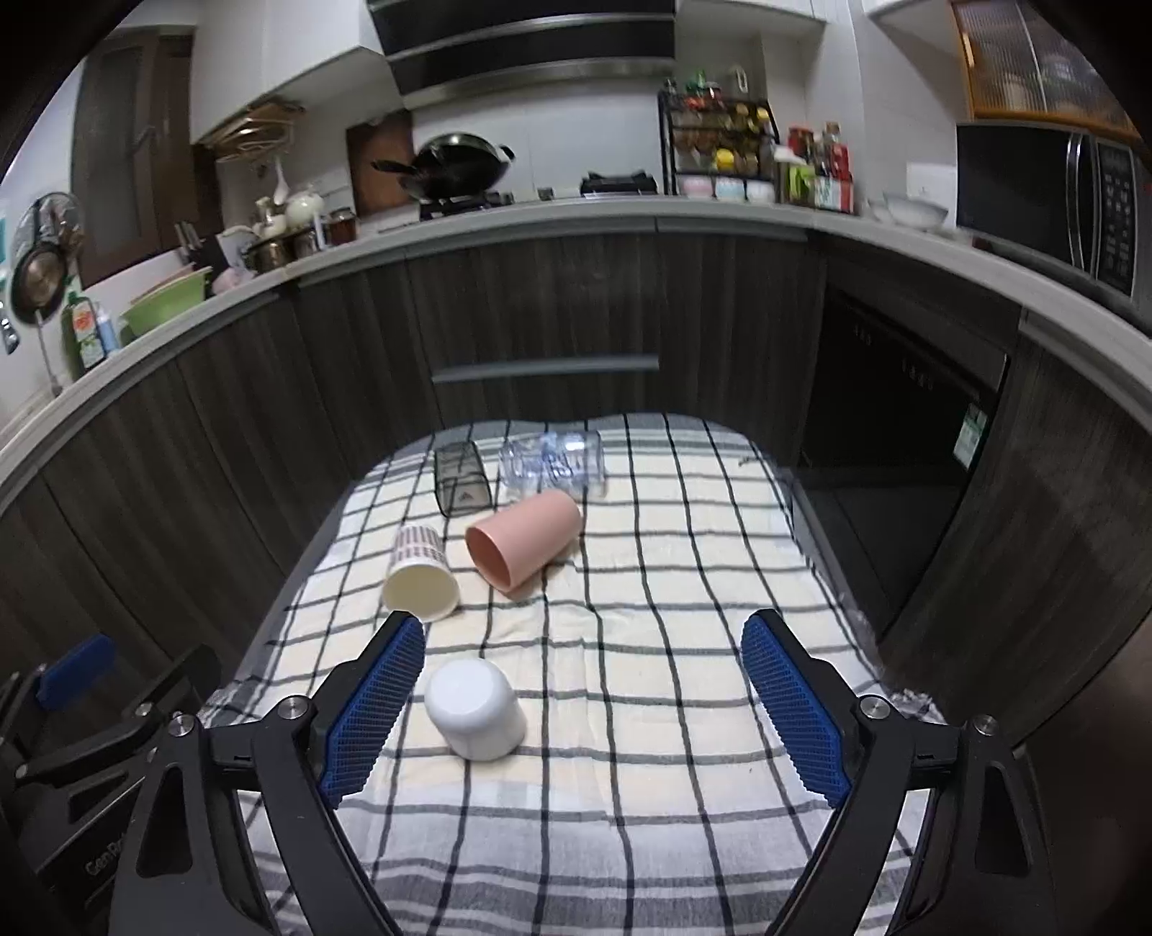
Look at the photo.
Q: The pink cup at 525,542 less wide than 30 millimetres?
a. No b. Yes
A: a
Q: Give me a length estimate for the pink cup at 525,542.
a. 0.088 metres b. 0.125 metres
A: b
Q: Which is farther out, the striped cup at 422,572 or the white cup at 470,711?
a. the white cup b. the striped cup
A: b
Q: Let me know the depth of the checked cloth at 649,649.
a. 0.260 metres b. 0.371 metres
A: b
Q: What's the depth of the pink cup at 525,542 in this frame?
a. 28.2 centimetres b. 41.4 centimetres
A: b
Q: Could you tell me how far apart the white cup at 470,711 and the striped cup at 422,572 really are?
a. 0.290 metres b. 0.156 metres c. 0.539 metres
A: b
